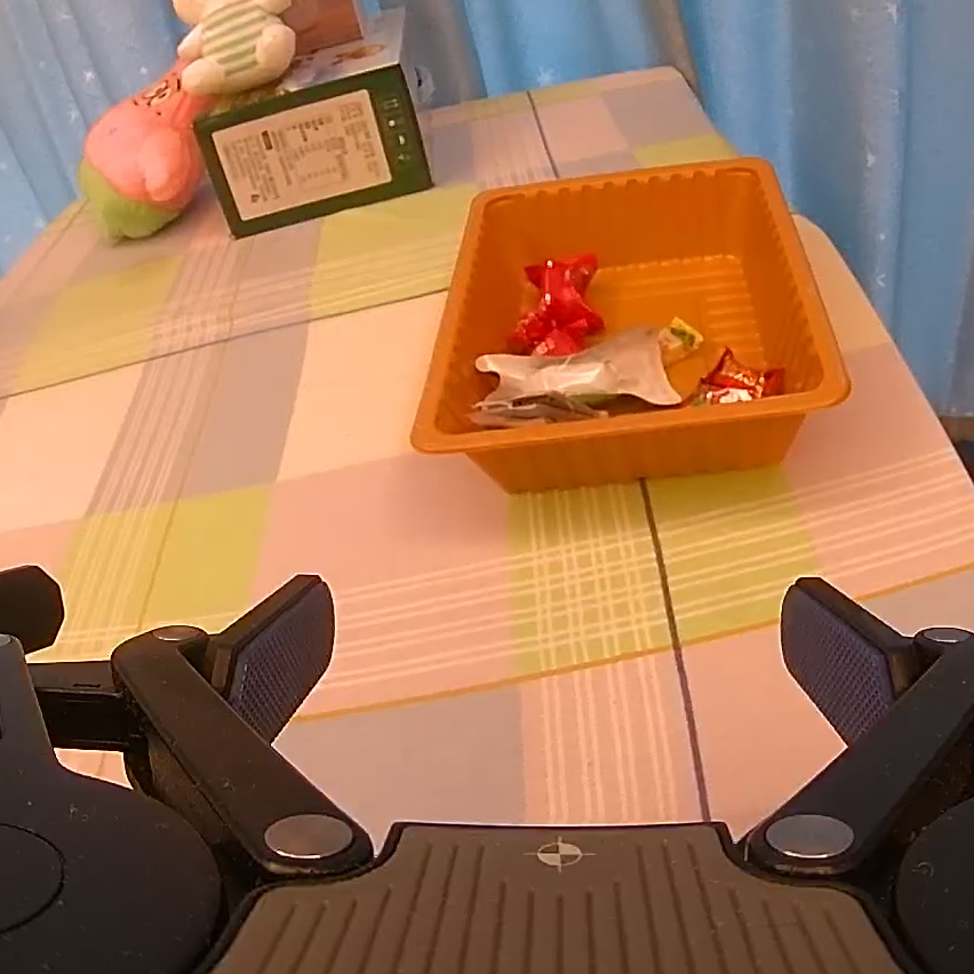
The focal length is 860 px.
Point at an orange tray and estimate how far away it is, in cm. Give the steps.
Position in the image: (811, 292)
Endpoints: (433, 347), (824, 304)
Size in pixels = sqrt((824 - 433)^2 + (347 - 304)^2) = 393 px
Real size: about 21.7 cm
Depth = focal length * real size / size in pixels = 860 * 21.7 / 393 = 47.5 cm
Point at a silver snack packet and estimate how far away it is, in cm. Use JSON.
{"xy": [579, 378], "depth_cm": 48.8}
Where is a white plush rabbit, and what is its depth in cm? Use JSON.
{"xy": [234, 1], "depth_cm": 69.3}
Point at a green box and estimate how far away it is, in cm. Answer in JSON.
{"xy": [316, 156], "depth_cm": 75.0}
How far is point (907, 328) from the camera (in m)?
1.22
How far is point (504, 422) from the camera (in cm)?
44.2
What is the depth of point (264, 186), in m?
0.76
